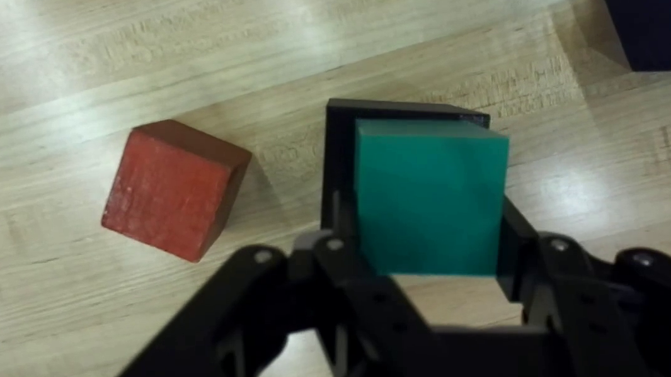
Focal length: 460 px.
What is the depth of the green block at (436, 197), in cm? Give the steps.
Physical span ≈ 4.6 cm
Edges: (357, 196), (503, 198)
Apparent span = √((503 − 357)² + (198 − 196)²) = 146 px
Distance from the camera = focal length × physical span / apparent span = 460 × 4.6 / 146 = 14.5 cm
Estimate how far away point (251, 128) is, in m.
0.260
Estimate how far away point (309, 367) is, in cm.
28.9
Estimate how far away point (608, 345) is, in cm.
8.1
